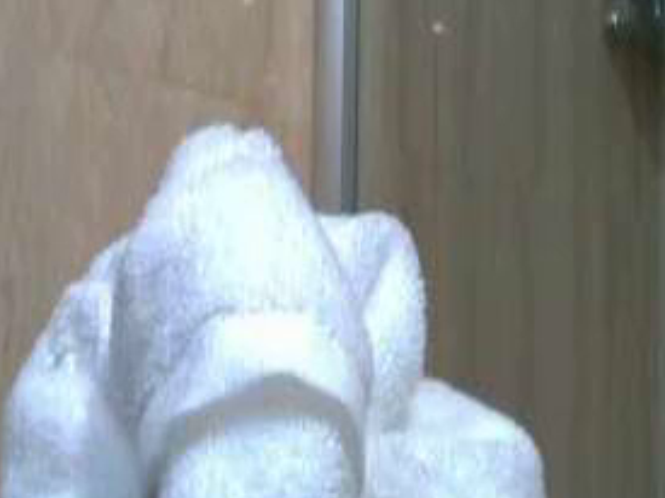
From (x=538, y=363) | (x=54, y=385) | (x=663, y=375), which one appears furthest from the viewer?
(x=538, y=363)

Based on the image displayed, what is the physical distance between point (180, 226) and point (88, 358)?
5.1cm

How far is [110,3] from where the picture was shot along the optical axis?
2.326 ft

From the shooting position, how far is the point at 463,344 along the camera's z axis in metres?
0.774

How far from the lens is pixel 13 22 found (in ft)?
2.107

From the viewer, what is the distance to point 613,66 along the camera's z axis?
0.705m

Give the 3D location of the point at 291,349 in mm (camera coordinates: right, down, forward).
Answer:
(-11, 19, 198)

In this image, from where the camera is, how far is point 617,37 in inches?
27.79

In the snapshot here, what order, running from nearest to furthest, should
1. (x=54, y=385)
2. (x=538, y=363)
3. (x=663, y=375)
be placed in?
(x=54, y=385)
(x=663, y=375)
(x=538, y=363)

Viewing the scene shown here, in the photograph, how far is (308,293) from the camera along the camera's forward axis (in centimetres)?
21.1

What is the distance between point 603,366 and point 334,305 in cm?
52.3

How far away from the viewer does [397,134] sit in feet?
2.798

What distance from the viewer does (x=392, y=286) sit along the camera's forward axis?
249 millimetres

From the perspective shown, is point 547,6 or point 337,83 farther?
point 337,83

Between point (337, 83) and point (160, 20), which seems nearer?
point (160, 20)

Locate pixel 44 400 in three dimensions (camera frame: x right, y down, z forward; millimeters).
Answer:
(-93, 37, 244)

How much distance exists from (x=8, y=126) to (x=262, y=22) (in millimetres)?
302

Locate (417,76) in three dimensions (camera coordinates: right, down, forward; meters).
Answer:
(0.083, -0.134, 0.839)

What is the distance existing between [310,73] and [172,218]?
681 millimetres

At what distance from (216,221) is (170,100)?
1.838 feet

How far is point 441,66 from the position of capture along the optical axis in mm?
821

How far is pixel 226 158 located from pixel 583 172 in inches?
21.39
